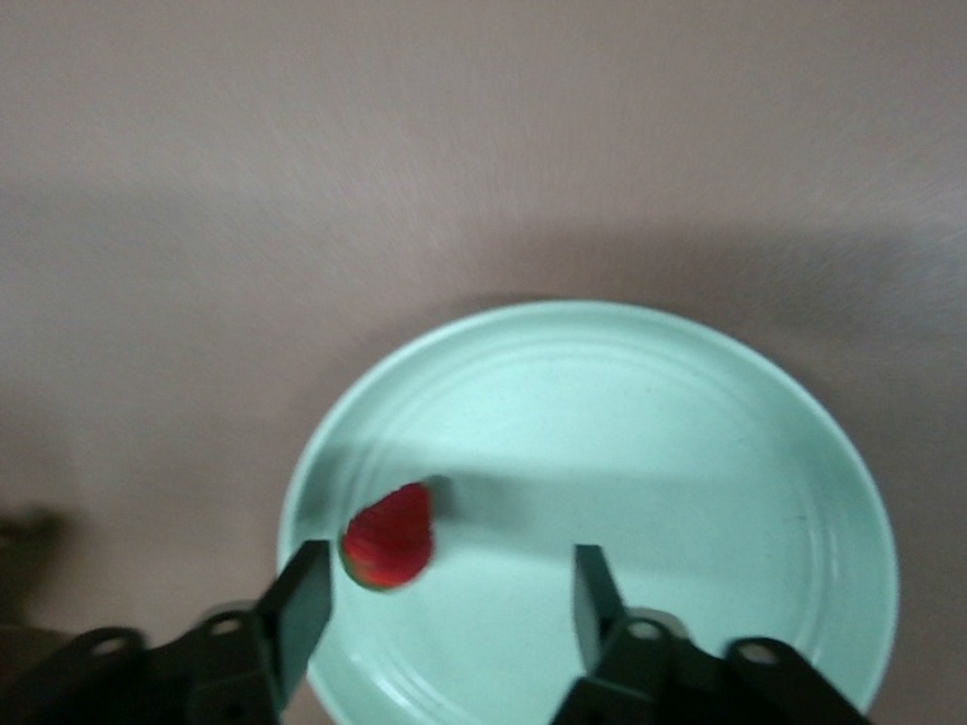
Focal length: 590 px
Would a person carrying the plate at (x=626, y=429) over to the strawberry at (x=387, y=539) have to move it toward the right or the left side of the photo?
Left.
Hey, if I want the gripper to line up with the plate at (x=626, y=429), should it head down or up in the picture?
Up.
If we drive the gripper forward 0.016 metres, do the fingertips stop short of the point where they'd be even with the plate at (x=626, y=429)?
Yes.
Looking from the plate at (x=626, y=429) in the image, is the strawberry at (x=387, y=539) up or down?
Down.
